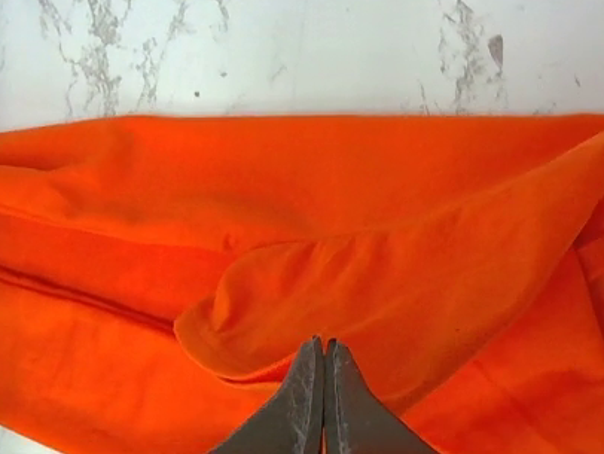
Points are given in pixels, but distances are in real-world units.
How far is the spot at pixel (15, 11) from the spot at pixel (467, 63)?
Answer: 37.6 cm.
How far off is the spot at pixel (467, 63) from whoever took this picture?
Answer: 28.5 cm.
Depth reading at the spot at pixel (180, 209)?
Answer: 35.2 cm.
From this vantage point, how far off is the spot at pixel (20, 200)?
Answer: 39.0 cm.
Range to the spot at pixel (572, 442)?
Answer: 23.3 cm.
What's the camera's distance to the spot at pixel (37, 128)?
Answer: 43.6 cm.
closer one? the spot at pixel (15, 11) / the spot at pixel (408, 136)
Answer: The spot at pixel (408, 136).
How far do you reckon the spot at pixel (408, 136) is from the spot at pixel (180, 209)?
Answer: 14.3 cm.
